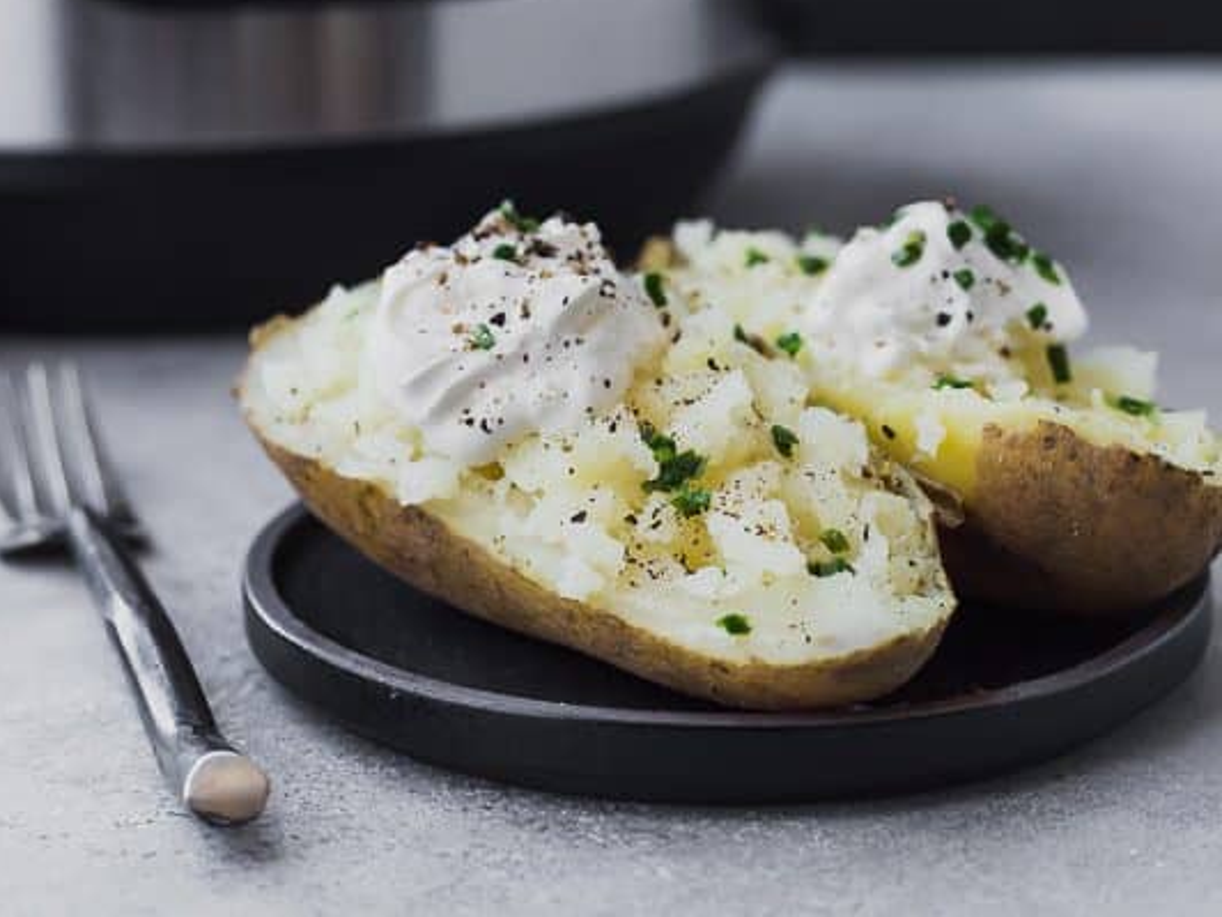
**Question:** Please, the length of the baked potato at (609, 481)? Answer in cm. Answer in JSON.
**Answer:** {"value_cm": 12.5}

**Question:** Measure the width of the baked potato at (609, 481) from the image. Answer in cm. Answer in JSON.
**Answer:** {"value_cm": 6.3}

**Question:** Give an estimate of the distance between the metal fork at (97, 529) and the fork handle at (164, 681). Answer in cm. Answer in JSON.
**Answer:** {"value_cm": 9.7}

